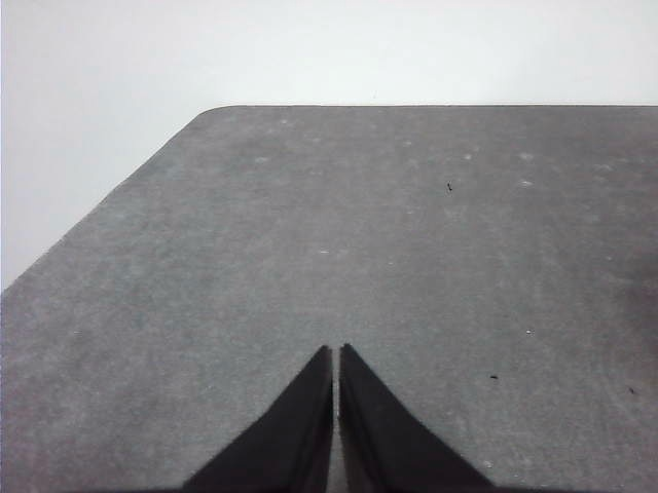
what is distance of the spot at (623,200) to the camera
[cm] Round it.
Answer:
Depth: 44 centimetres.
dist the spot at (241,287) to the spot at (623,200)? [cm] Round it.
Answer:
That's roughly 36 centimetres.
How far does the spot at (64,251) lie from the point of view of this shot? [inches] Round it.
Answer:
Maybe 15 inches.
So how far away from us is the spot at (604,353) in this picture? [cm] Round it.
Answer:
Approximately 28 centimetres.
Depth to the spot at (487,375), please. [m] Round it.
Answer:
The camera is 0.27 metres from the spot at (487,375).
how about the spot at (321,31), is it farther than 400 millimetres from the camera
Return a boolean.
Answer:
true
